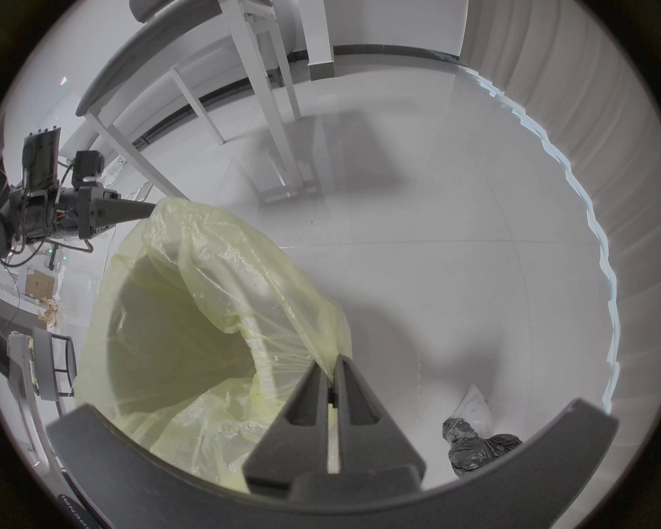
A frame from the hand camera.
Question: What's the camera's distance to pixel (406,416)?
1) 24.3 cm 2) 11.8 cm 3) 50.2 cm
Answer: 1

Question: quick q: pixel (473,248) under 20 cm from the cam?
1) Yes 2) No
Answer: 2

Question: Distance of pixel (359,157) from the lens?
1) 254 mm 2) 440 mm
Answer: 2

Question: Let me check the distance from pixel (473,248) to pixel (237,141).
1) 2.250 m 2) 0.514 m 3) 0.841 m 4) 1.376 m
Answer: 3

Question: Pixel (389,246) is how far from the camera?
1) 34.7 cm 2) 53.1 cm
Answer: 1

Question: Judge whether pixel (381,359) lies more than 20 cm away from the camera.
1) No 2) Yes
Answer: 2

